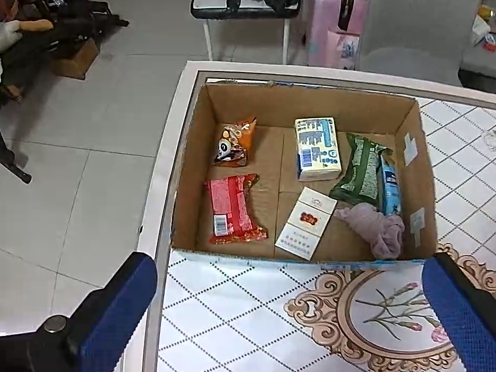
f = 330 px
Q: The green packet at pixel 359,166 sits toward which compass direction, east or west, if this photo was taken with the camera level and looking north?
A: east
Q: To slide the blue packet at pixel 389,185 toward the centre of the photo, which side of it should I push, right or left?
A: right
